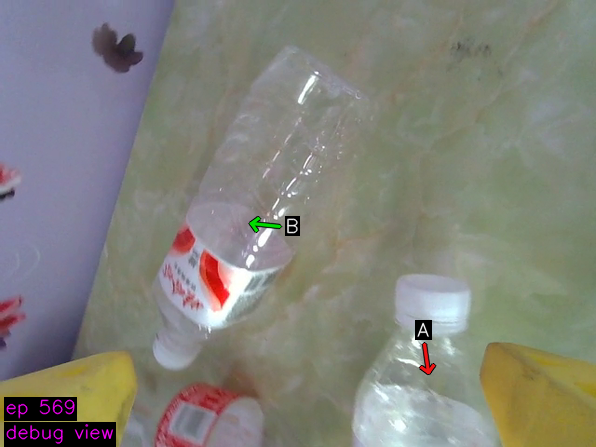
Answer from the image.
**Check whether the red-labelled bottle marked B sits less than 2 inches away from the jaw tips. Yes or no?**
No.

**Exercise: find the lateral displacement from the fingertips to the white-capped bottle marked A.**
2.7 inches right.

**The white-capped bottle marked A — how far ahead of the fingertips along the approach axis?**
2.9 inches.

